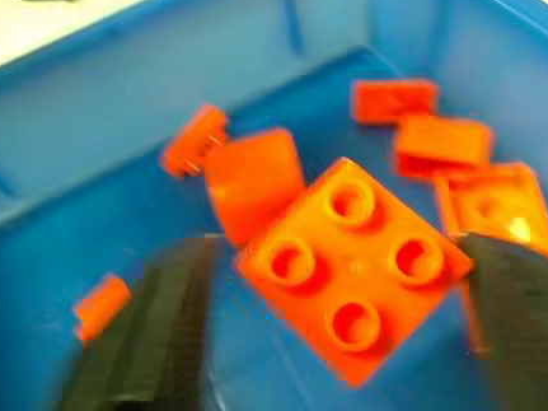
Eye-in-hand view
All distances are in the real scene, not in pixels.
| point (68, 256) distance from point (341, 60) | 15.3 cm |
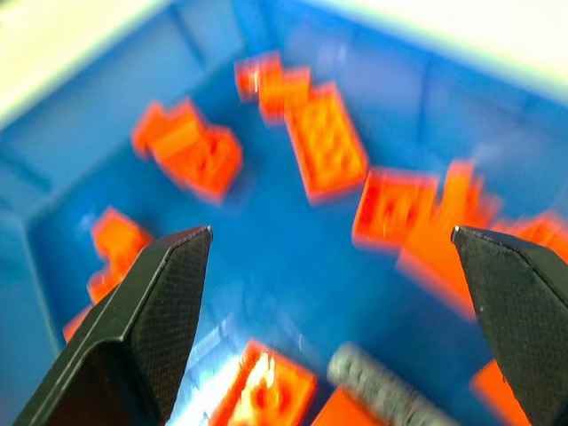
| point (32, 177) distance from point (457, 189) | 24.4 cm |
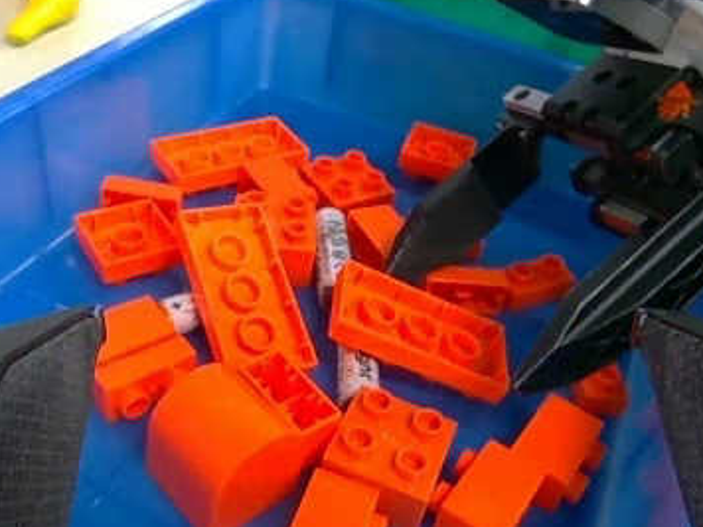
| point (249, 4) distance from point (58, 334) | 29.8 cm |
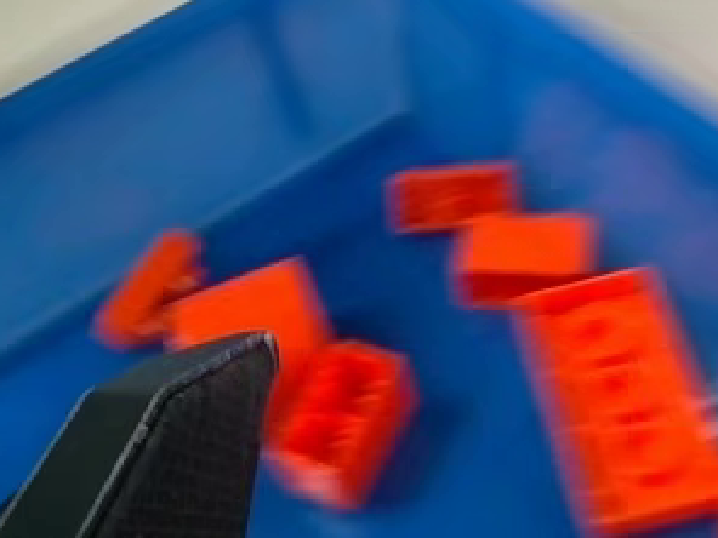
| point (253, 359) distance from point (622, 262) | 14.2 cm |
